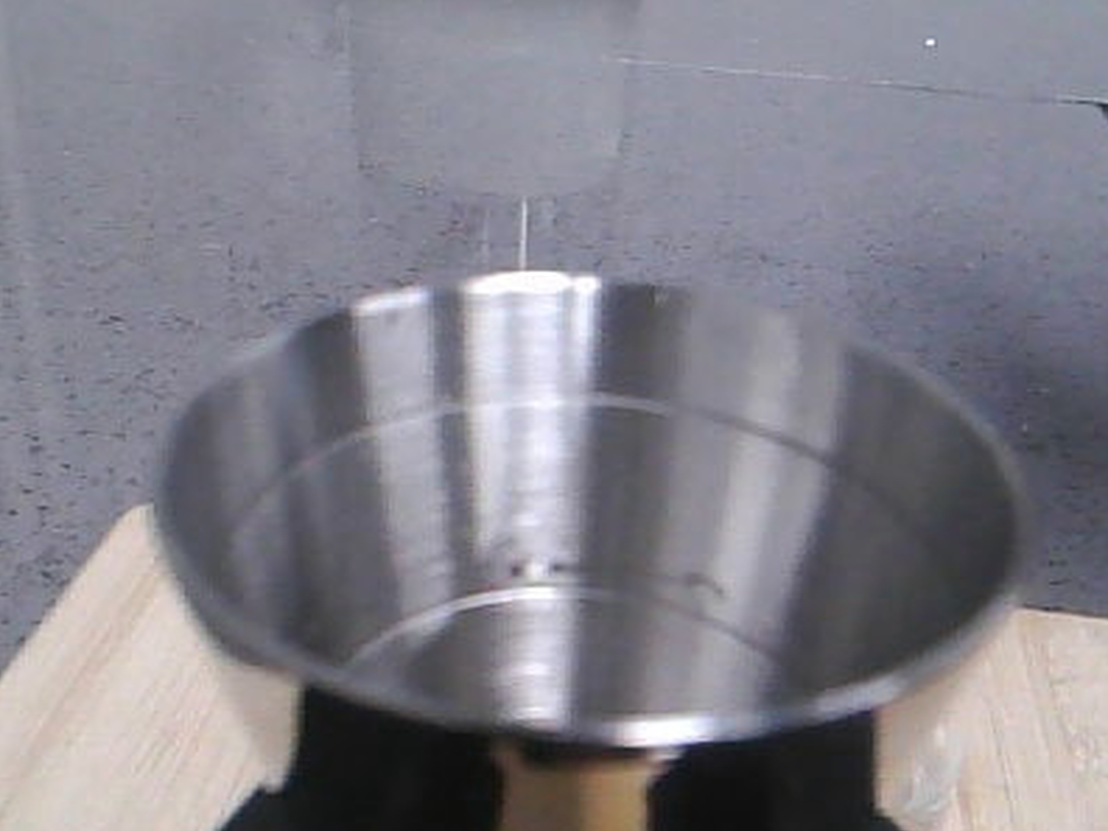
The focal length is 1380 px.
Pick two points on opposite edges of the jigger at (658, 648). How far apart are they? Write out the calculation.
Actual size ≈ 4.1 cm
Endpoints: (289, 799), (1020, 501)
Size in pixels = √((1020 - 289)² + (799 - 501)²) = 789 px
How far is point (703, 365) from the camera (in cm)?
9.2
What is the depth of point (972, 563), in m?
0.076
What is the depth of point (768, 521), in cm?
9.2
